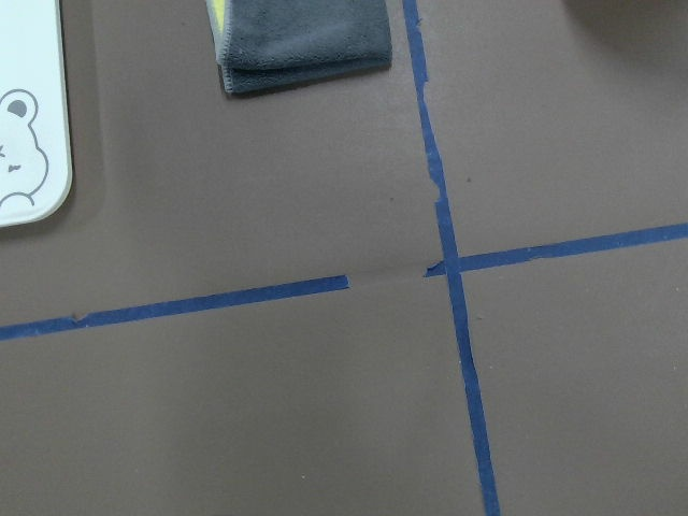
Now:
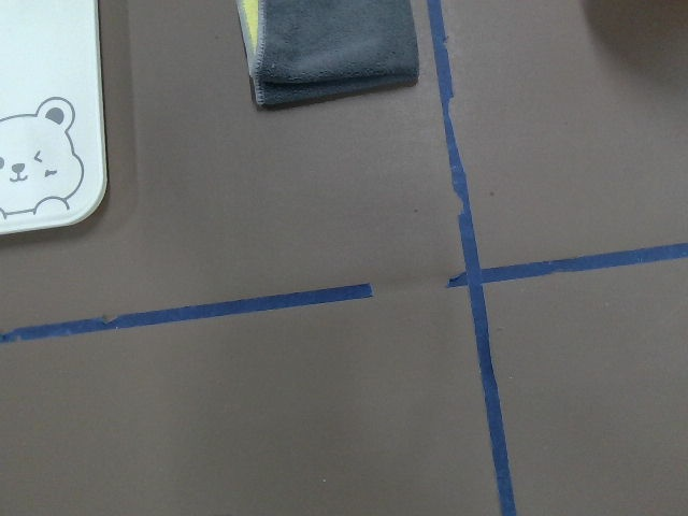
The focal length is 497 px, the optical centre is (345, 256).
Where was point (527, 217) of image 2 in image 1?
[505, 203]
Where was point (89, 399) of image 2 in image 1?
[60, 400]
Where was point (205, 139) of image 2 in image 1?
[174, 129]
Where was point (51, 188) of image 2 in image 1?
[15, 184]
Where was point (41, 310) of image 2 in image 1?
[8, 310]
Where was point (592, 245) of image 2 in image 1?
[572, 230]
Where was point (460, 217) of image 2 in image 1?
[437, 205]
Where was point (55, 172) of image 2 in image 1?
[19, 167]
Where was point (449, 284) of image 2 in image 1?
[427, 273]
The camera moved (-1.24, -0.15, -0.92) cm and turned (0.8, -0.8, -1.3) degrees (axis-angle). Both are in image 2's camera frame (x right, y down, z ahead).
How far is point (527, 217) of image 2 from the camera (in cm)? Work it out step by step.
Same point in image 1: (505, 203)
Lens distortion: small
Without the rotation = (505, 203) rotated by (-0.8, 0.8, 1.3) degrees = (514, 214)
Parallax in x = 514 - 527 = -13 px
Pixels from centre = 514 - 345 = 169 px
Depth = (focal length · move right - pixels from centre · move ahead) / parallax = (497 · (-1.24) - 169 · (-0.92)) / (-13) = (-616.28 - (-155.48)) / (-13) = -460.8 / (-13) = 35.4 cm
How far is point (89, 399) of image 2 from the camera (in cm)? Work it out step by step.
Same point in image 1: (60, 400)
Lens distortion: small
Without the rotation = (60, 400) rotated by (-0.8, 0.8, 1.3) degrees = (65, 400)
Parallax in x = 65 - 89 = -24 px
Pixels from centre = 65 - 345 = -280 px
Depth = (focal length · move right - pixels from centre · move ahead) / parallax = (497 · (-1.24) - (-280) · (-0.92)) / (-24) = (-616.28 - 257.6) / (-24) = -873.88 / (-24) = 36.4 cm
